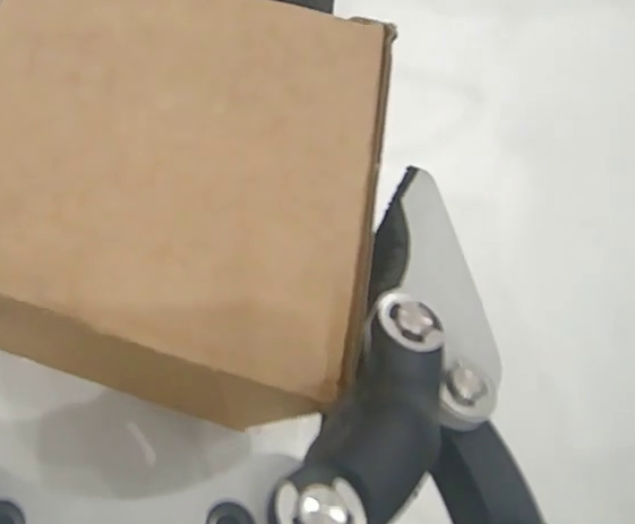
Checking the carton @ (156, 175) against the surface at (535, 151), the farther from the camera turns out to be the surface at (535, 151).
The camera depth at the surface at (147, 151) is 0.093 m.
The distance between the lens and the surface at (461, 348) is 0.100 m.
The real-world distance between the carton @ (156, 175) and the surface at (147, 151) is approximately 0.005 m.
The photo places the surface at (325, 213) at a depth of 0.100 m.
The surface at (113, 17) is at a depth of 0.103 m.
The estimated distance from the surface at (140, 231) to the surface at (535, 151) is 0.175 m.
